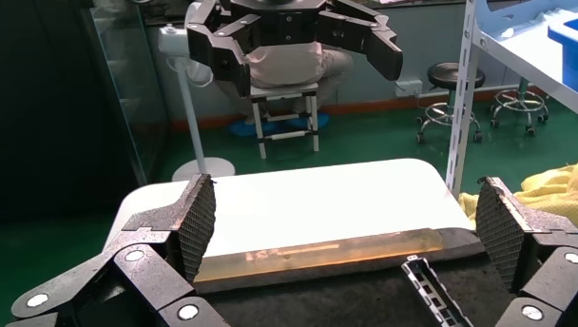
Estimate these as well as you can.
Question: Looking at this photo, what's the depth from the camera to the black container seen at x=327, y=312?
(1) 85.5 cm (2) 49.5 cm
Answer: 2

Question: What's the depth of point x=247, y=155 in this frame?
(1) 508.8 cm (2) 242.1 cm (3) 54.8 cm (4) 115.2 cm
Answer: 2

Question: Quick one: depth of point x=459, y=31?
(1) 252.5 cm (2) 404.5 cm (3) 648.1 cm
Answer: 1

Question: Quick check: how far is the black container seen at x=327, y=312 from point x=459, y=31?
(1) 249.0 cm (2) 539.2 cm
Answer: 1

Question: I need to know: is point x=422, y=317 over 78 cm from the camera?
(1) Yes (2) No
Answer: 2

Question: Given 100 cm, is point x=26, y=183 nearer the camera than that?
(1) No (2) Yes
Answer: 1

